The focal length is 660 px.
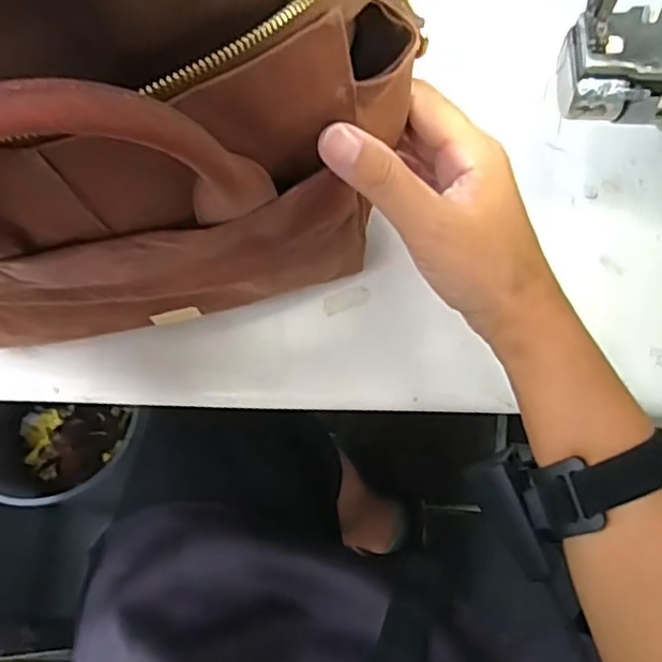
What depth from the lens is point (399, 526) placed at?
90.6 cm

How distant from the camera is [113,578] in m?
0.516

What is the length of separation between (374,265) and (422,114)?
0.124m

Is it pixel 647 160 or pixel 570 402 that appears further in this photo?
pixel 647 160

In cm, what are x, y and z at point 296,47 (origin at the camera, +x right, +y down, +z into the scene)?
(-1.1, -10.0, 25.0)

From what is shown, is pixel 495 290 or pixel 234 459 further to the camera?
pixel 234 459

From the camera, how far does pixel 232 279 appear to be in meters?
0.368

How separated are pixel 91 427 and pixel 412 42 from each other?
0.911 metres

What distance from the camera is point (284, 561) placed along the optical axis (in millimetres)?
503

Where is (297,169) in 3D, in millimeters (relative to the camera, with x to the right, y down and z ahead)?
(-13, -68, 297)

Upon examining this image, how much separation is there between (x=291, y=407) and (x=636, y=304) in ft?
0.766

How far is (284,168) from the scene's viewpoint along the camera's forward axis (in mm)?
293

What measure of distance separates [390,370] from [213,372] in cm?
11.0

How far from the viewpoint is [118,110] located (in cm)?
20.0

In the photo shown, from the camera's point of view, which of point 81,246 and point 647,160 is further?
point 647,160

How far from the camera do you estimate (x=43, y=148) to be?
236mm

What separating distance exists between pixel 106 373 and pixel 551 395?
0.267m

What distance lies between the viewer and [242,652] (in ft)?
1.553

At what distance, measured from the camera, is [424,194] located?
30.0cm

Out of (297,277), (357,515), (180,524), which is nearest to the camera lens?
(297,277)

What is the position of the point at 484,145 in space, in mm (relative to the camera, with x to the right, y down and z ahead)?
(75, -87, 320)

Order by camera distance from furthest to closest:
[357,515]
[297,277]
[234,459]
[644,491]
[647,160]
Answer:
1. [357,515]
2. [234,459]
3. [647,160]
4. [297,277]
5. [644,491]

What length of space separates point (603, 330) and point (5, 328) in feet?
1.174
